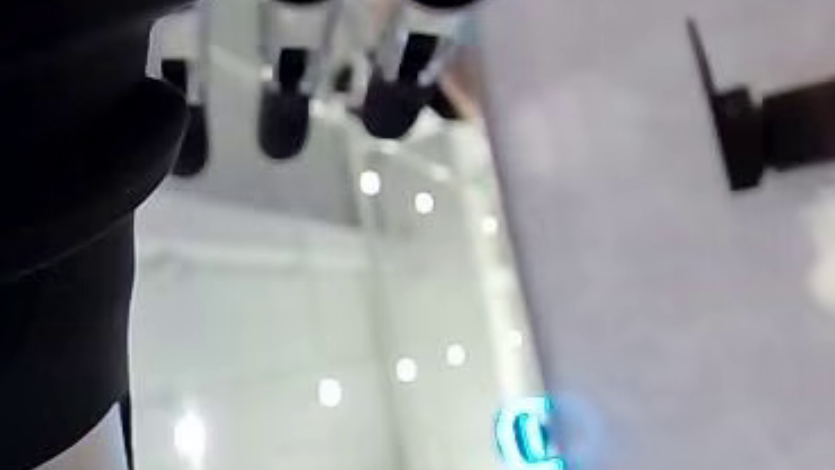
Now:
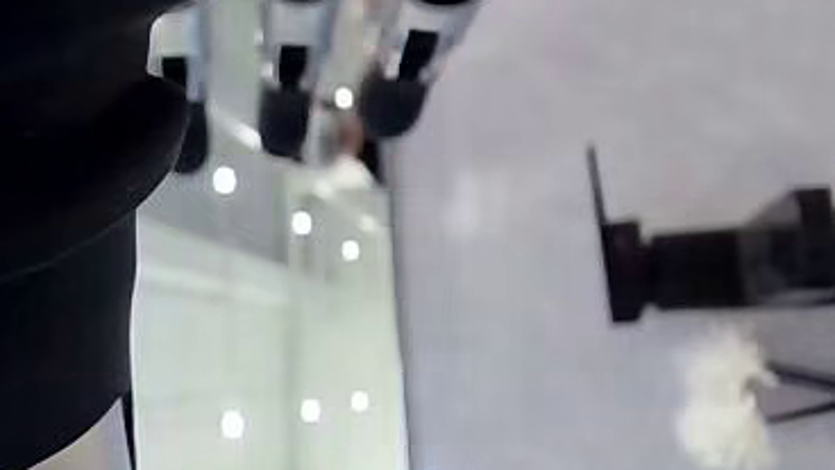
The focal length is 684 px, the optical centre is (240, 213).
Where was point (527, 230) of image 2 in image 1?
[630, 120]
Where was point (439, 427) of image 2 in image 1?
[566, 324]
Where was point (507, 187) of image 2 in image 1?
[602, 82]
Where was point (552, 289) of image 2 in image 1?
[664, 172]
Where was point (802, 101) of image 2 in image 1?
out of view
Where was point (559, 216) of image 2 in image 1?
[661, 100]
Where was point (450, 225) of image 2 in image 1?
[550, 130]
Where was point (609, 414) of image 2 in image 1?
[739, 283]
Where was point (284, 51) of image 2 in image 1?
on the gripper
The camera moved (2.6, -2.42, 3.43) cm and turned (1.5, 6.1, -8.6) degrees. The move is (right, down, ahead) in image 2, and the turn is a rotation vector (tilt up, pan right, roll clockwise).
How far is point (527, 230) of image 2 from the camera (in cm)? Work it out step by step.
In image 1: (630, 120)
Lens distortion: small
Corrected for the turn = (630, 120) rotated by (-1.5, -6.1, 8.6) degrees = (546, 193)
Parallax in y = 193 - 230 = -37 px
Pixels from centre = 193 - 213 = -20 px
Depth = (focal length * move down - pixels from centre * move ahead) / parallax = (684 * (-2.42) - (-20) * 3.43) / (-37) = (-1655.28 - (-68.6)) / (-37) = -1586.68 / (-37) = 42.9 cm
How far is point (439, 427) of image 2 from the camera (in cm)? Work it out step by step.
In image 1: (566, 324)
Lens distortion: small
Corrected for the turn = (566, 324) rotated by (-1.5, -6.1, 8.6) degrees = (462, 378)
Parallax in y = 378 - 427 = -49 px
Pixels from centre = 378 - 213 = 165 px
Depth = (focal length * move down - pixels from centre * move ahead) / parallax = (684 * (-2.42) - 165 * 3.43) / (-49) = (-1655.28 - 565.95) / (-49) = -2221.23 / (-49) = 45.3 cm
